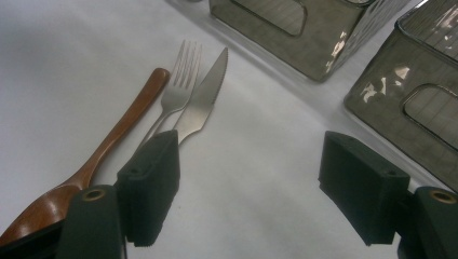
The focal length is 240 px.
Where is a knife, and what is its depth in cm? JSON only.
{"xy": [192, 118], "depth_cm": 19.4}
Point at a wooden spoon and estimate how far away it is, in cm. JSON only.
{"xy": [44, 213], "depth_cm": 14.1}
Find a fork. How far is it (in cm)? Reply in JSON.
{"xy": [178, 89], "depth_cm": 21.0}
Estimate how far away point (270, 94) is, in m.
0.21
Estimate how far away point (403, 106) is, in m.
0.16
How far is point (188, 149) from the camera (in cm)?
18.1
